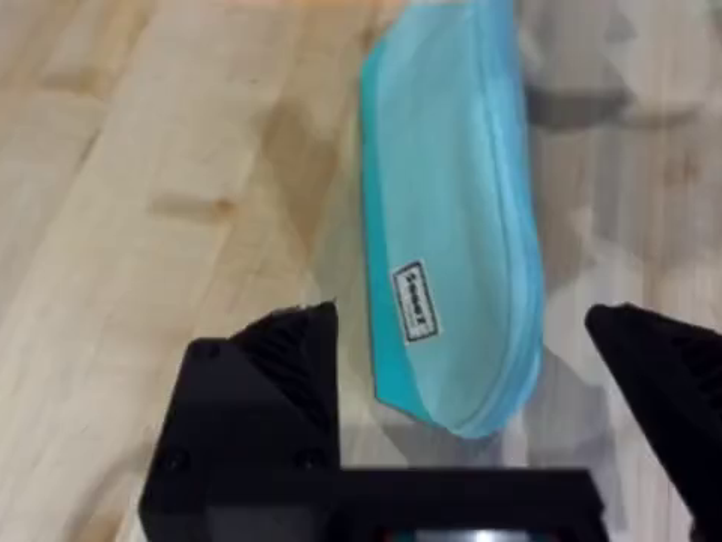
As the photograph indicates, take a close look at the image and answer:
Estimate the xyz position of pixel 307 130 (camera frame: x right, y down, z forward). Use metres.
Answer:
(-0.031, -0.082, 0.318)

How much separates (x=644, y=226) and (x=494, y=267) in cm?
16.6

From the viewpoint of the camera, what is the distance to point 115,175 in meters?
0.30

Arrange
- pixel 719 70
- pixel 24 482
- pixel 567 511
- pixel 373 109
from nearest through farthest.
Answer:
pixel 567 511 → pixel 24 482 → pixel 373 109 → pixel 719 70

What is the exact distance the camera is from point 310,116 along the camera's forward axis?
321 mm

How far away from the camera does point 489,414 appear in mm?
205

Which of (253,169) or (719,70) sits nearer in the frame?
(253,169)

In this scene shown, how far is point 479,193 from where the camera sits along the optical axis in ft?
0.65

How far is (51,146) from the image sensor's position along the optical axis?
0.985ft

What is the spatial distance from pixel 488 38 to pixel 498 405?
0.14 metres

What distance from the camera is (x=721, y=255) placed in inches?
12.19

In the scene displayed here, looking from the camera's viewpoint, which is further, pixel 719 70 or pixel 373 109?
pixel 719 70

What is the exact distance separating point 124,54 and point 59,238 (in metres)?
0.12

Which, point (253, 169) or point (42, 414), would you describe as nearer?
point (42, 414)

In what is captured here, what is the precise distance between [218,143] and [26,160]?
0.346 ft

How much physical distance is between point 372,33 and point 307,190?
0.391 feet

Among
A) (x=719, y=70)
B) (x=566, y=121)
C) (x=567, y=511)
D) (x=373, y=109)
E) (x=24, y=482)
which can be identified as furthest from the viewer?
(x=719, y=70)

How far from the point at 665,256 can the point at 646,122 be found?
88 mm

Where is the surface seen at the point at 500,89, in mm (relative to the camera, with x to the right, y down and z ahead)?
(51, -67, 205)

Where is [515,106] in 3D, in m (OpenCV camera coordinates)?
(0.057, -0.062, 0.208)

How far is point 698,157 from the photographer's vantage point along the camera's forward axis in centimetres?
33.3

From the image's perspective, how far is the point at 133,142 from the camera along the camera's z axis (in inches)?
12.03

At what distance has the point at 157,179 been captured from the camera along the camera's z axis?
11.74 inches
